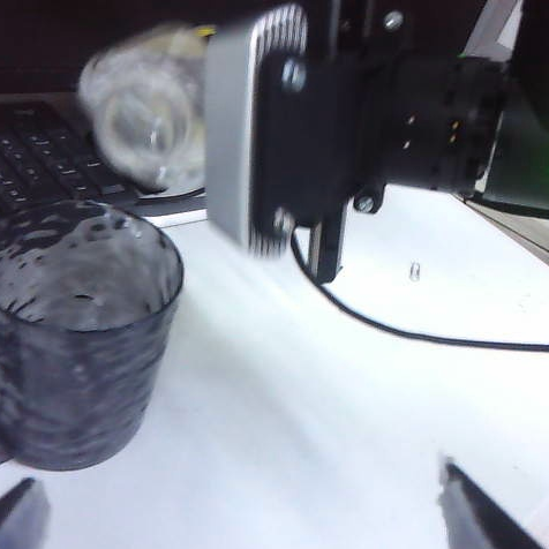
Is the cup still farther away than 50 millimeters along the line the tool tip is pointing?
yes
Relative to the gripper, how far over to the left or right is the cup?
left by 65 millimeters
